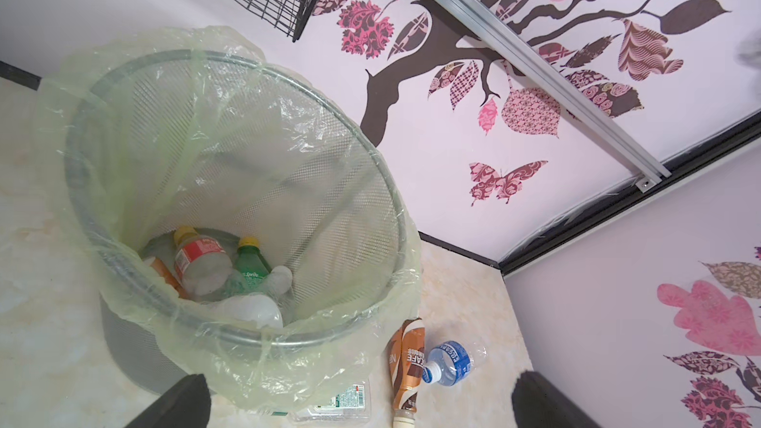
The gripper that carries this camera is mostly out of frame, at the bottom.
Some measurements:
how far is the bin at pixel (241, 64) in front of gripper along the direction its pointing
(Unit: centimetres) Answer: 27.7
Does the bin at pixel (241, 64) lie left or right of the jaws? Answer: left
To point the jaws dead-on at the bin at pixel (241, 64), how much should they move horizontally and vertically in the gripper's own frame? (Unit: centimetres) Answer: left by 10.9 / up by 6.4
